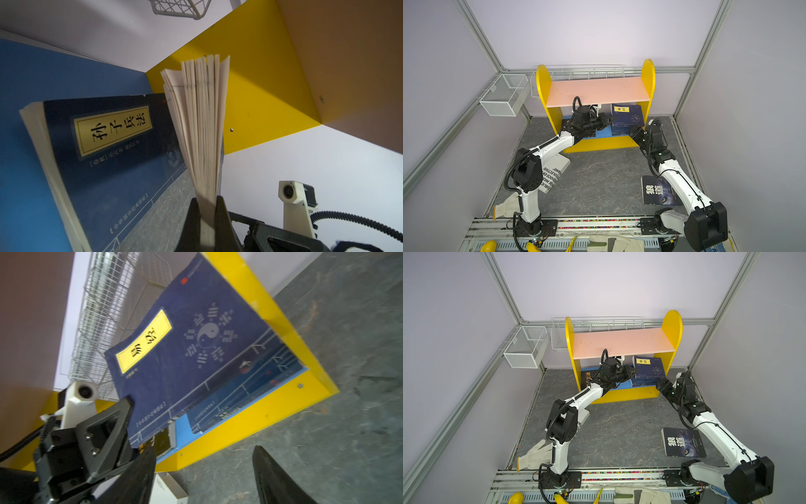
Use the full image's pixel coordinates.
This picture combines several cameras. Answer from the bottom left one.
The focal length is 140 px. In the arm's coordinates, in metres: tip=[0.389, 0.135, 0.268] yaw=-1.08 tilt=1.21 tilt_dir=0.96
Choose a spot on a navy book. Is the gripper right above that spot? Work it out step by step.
Navy book: at (196, 349)
Going straight down, the gripper lands at: (319, 457)
Error right in the picture ≈ -0.011 m
Error up in the picture ≈ 0.090 m
Picture right, in the arm's axes = (cos(yaw), sin(yaw)) = (cos(-1.08), sin(-1.08)) = (0.471, -0.882)
Picture up, in the arm's axes = (-sin(yaw), cos(yaw)) = (0.882, 0.471)
Move = error right × picture right + error up × picture up = -0.011 × (0.471, -0.882) + 0.090 × (0.882, 0.471) = (0.074, 0.052) m
Goal = tip + move = (0.389, 0.135) + (0.074, 0.052) = (0.463, 0.187) m
Distance to move = √(0.074² + 0.052²) = 0.090 m
Lined up (within 0.02 m)? 0.090 ≥ 0.02, so no
